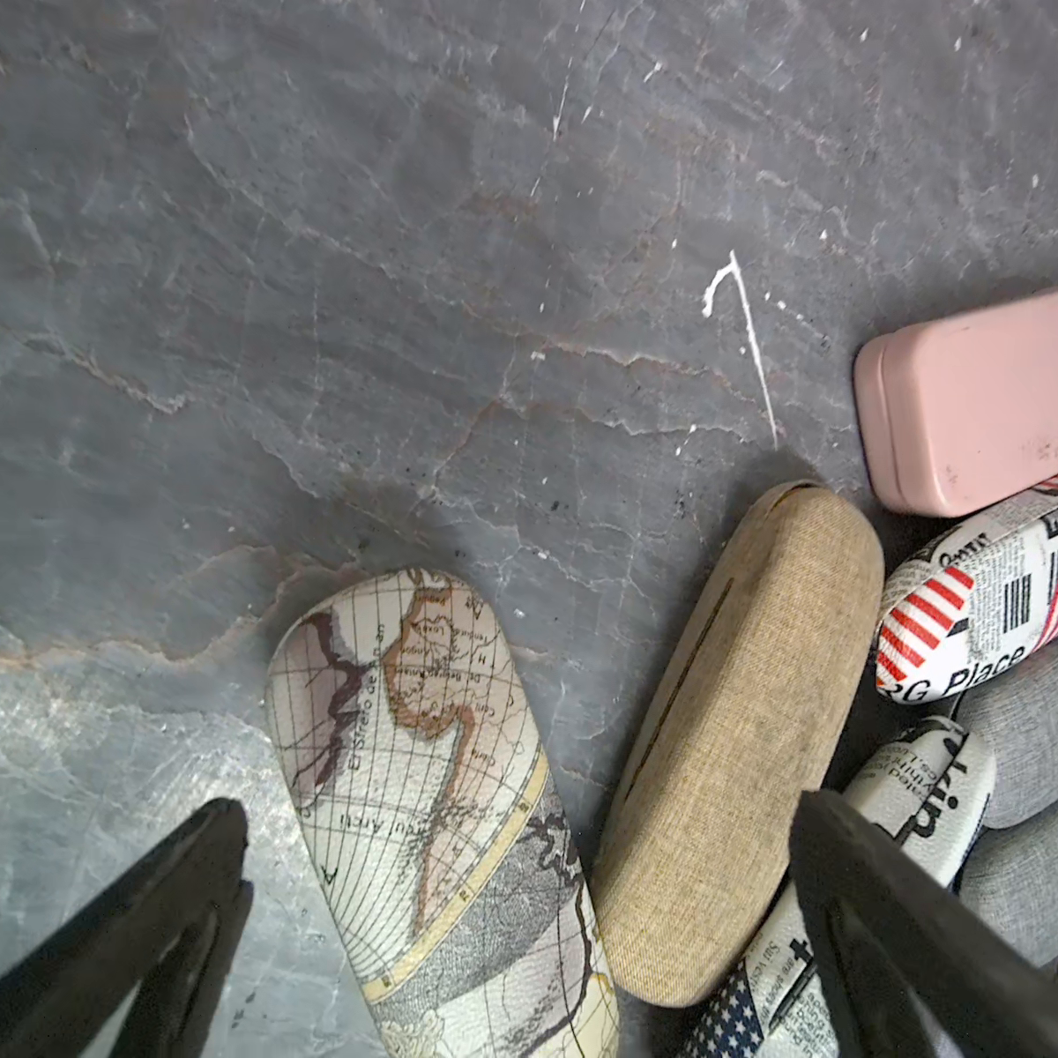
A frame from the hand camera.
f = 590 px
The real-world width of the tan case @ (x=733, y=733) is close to 5.7 cm.
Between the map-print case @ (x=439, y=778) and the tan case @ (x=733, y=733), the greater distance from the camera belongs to the tan case.
